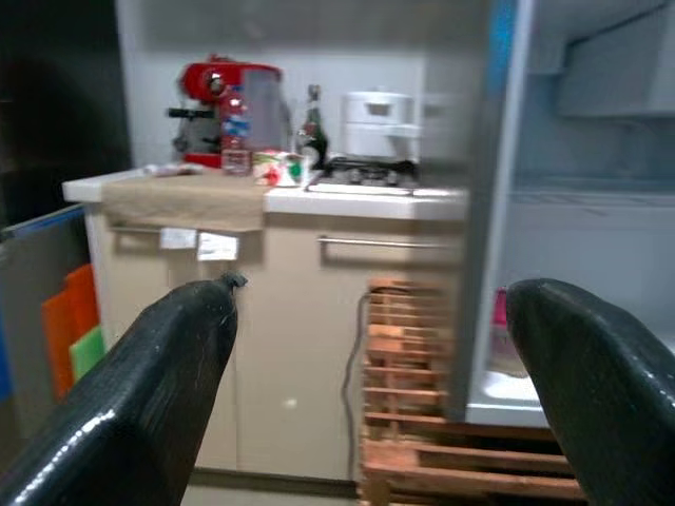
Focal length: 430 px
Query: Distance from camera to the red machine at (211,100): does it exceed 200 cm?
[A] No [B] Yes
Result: A
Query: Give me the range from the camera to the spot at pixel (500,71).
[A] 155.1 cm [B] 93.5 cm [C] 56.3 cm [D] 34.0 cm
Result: D
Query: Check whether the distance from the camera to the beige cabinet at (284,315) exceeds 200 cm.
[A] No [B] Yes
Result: A
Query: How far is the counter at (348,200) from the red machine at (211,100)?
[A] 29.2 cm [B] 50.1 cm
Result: B
